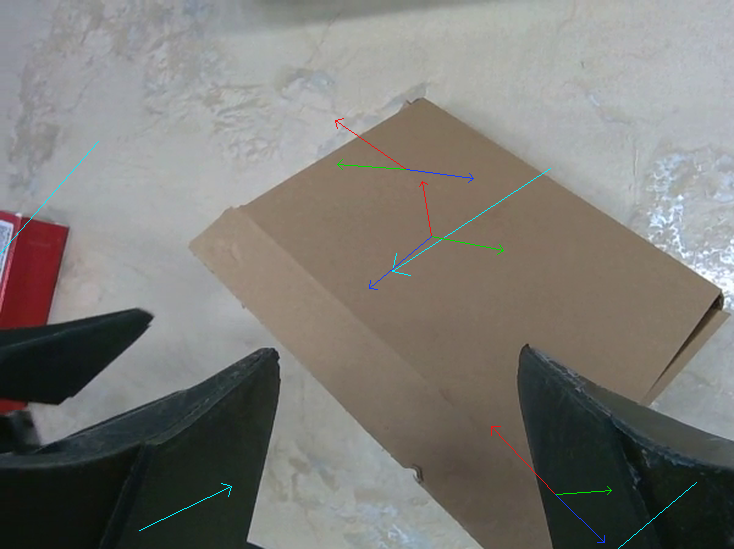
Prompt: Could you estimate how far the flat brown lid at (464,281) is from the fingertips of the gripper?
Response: 3.0 inches

